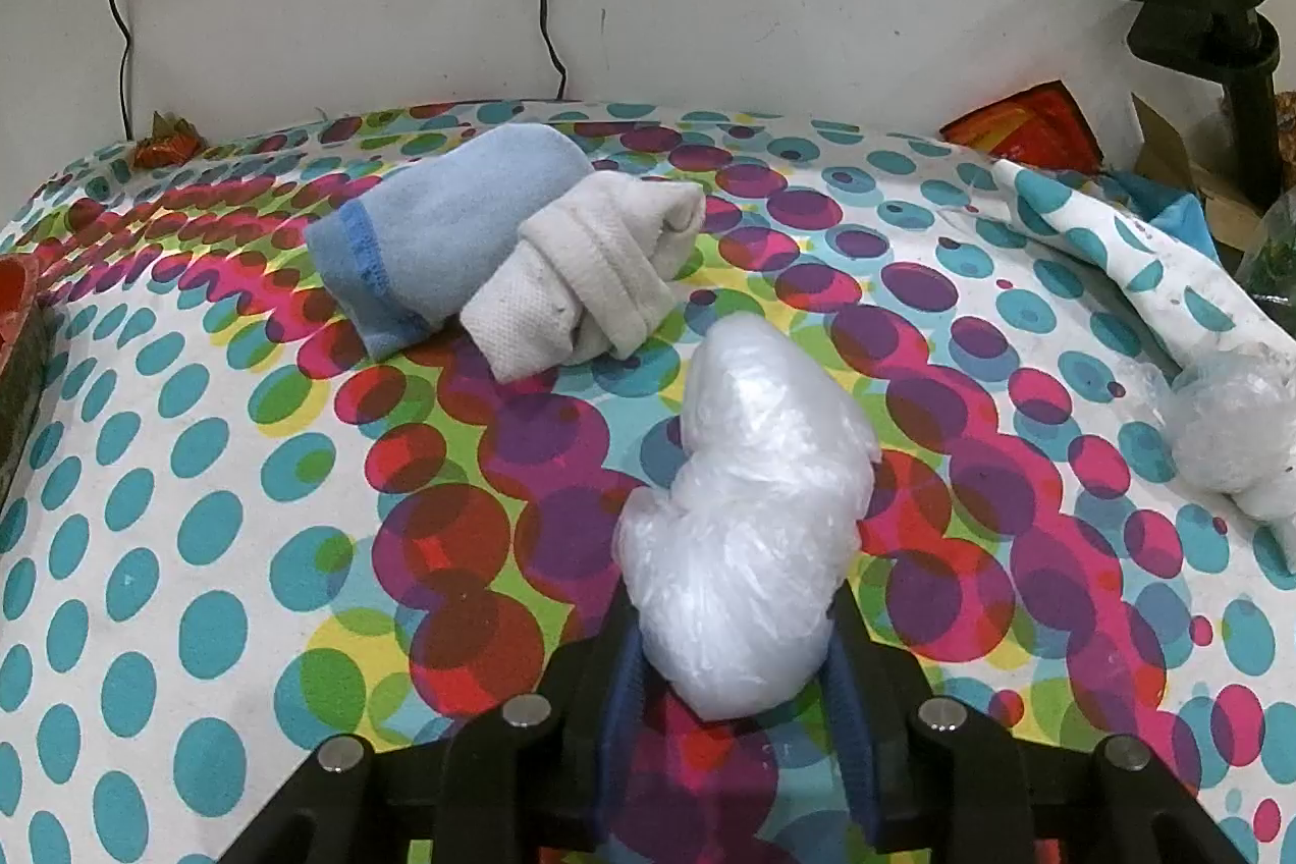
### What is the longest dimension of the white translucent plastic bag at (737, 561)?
approximately 67 millimetres

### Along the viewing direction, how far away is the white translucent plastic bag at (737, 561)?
approximately 101 millimetres

